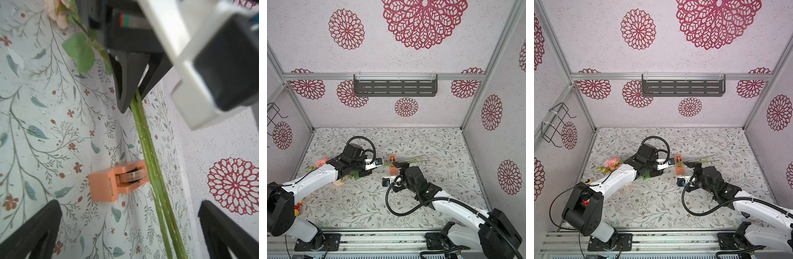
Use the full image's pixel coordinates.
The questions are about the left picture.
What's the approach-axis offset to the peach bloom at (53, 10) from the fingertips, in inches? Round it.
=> That'd be 11 in.
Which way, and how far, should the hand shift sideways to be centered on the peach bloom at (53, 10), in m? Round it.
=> It comes to 0.16 m to the left.
